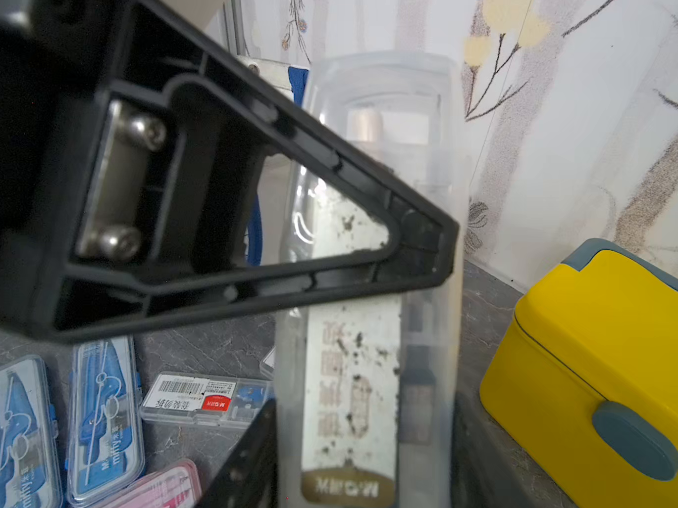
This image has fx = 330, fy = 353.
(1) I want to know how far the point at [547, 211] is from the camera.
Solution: Approx. 43.4 cm.
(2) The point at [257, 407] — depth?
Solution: Approx. 33.2 cm.
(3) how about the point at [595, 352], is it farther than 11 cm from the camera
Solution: Yes.
